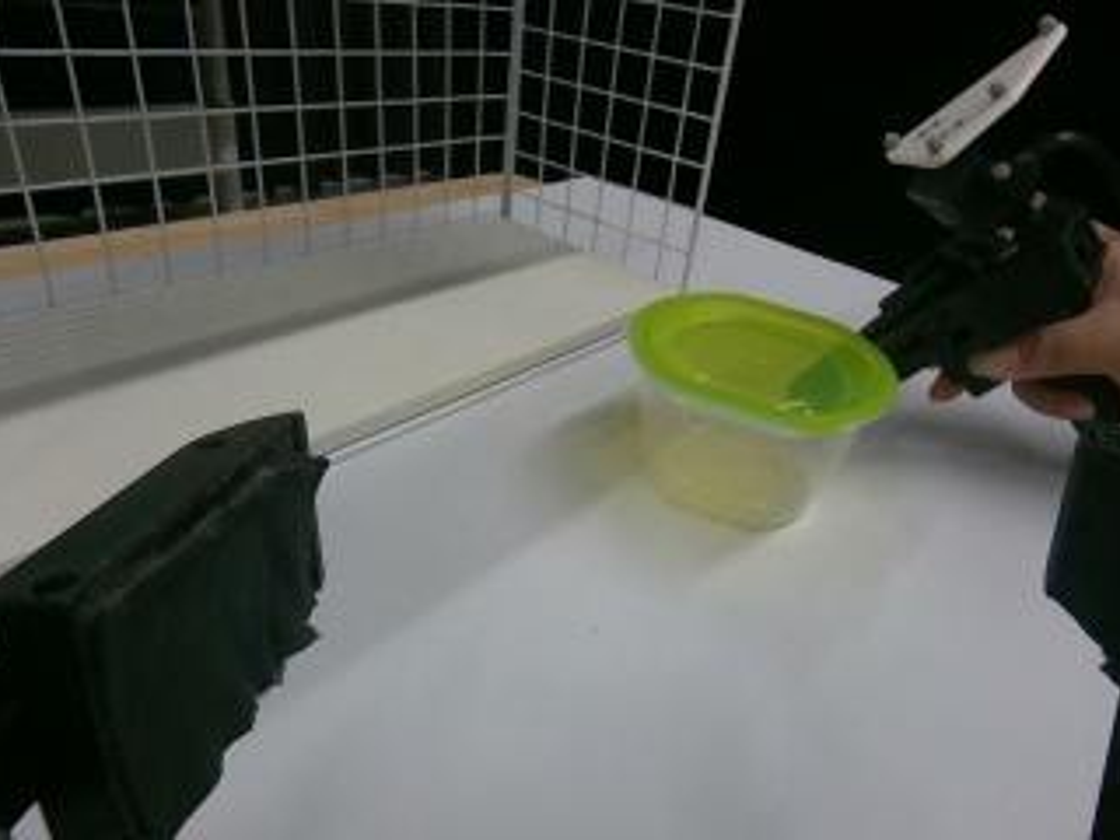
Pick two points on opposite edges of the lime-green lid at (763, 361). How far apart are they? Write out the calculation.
Real size ≈ 10.3 cm
Endpoints: (635, 325), (891, 398)
Size in pixels = √((891 − 635)² + (398 − 325)²) = 266 px
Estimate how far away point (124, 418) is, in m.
0.28
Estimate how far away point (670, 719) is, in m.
0.22
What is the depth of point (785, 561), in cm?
28.8
